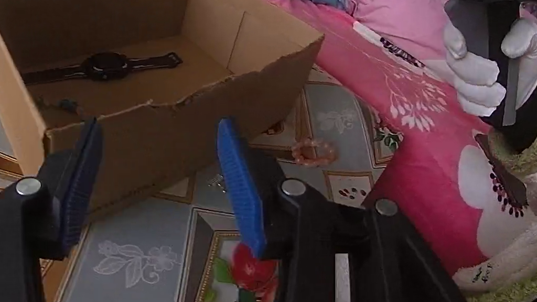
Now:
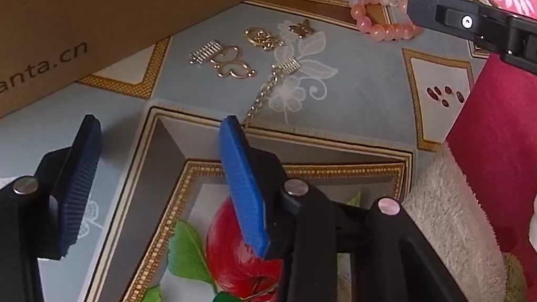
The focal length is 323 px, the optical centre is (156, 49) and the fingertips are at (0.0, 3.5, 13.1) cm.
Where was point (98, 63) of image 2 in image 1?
[163, 186]
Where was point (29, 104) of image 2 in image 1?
[126, 207]
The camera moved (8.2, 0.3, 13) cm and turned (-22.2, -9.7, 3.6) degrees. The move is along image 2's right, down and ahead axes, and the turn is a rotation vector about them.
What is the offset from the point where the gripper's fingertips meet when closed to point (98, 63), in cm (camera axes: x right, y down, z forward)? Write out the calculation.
In image 1: (163, 186)
Lens distortion: small
With the camera's turn undone = (163, 186) rotated by (22.2, 9.7, -3.6) degrees = (221, 52)
Shift in x = 221 − 98 = 123 px
Pixels from centre = 221 − 156 = 65 px
Depth = (focal length × move right − pixels from centre × move ahead) ÷ shift = (323 × 8.2 − 65 × 13) ÷ 123 = (2648.6 − 845) ÷ 123 = 1803.6 ÷ 123 = 14.7 cm
Right of the camera = (x − centre x) × depth ÷ focal length = (98 − 156) × 14.7 ÷ 323 = -2.6 cm
Down from the camera = (y − centre y) × depth ÷ focal length = (63 − 49) × 14.7 ÷ 323 = 0.6 cm
From the fingertips = (right, down, depth) − fingertips = (-2.6, 0.6, 14.7) − (0.0, 3.5, 13.1) = (-2.6, -2.9, 1.6) cm
Would the fingertips close on that exact spot? no
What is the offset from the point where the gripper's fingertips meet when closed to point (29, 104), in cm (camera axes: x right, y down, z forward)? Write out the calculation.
In image 1: (126, 207)
Lens distortion: noticeable, but triangulation still works here
With the camera's turn undone = (126, 207) rotated by (22.2, 9.7, -3.6) degrees = (187, 70)
Shift in x = 187 − 29 = 158 px
Pixels from centre = 187 − 156 = 31 px
Depth = (focal length × move right − pixels from centre × move ahead) ÷ shift = (323 × 8.2 − 31 × 13) ÷ 158 = (2648.6 − 403) ÷ 158 = 2245.6 ÷ 158 = 14.2 cm
Right of the camera ≈ -5.9 cm
Down from the camera ≈ 2.6 cm
From the fingertips = (right, down, depth) − fingertips = (-5.9, 2.6, 14.2) − (0.0, 3.5, 13.1) = (-5.9, -0.9, 1.1) cm
Would the fingertips close on that exact spot? no
